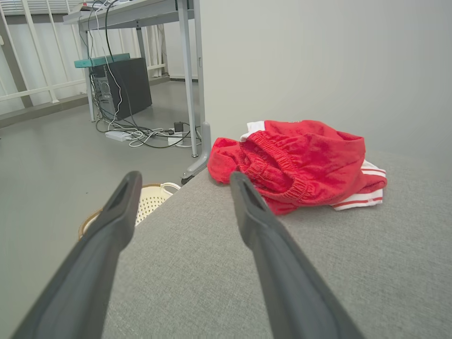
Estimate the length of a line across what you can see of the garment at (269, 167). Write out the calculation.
Actual size ≈ 24.3 cm
Opposite edges: (207, 167), (377, 167)
Apparent size = 377 − 207 = 170 px
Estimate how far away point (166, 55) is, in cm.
306.3
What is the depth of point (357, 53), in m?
0.605
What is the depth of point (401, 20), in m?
0.523
